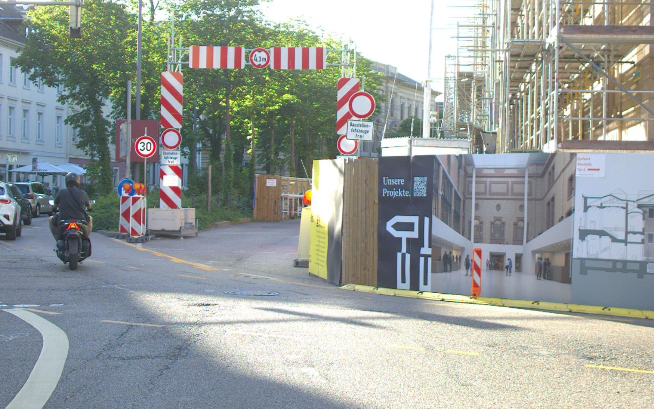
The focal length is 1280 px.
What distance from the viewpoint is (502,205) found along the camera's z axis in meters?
17.6

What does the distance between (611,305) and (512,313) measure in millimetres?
1375

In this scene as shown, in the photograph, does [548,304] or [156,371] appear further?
[548,304]

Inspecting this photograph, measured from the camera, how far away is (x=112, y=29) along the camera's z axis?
162 ft

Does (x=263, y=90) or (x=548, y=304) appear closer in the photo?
(x=548, y=304)

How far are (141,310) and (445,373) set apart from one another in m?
5.97

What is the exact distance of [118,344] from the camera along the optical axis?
12.6 m

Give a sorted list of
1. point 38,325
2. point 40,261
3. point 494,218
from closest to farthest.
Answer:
point 38,325 → point 494,218 → point 40,261

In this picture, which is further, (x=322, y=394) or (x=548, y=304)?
(x=548, y=304)

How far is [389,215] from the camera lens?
763 inches

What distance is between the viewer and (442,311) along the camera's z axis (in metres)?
15.8

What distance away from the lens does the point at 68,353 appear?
11821 millimetres

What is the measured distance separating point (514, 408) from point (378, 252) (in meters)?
10.4

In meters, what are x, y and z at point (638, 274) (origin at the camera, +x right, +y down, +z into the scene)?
(3.91, 0.88, 16.14)

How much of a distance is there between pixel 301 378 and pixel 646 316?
6.73 meters

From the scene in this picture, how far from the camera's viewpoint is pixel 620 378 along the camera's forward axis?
10979 mm

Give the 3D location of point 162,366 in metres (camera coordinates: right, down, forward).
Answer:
(-1.42, 1.39, 11.00)

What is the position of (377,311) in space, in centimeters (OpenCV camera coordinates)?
(61, 129, 1545)

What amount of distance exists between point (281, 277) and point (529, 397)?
1177 centimetres

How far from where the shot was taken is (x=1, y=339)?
12963 millimetres

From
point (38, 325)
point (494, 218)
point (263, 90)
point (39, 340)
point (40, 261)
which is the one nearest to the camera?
point (39, 340)

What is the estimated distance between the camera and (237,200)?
5462 centimetres

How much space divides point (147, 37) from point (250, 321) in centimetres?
3850
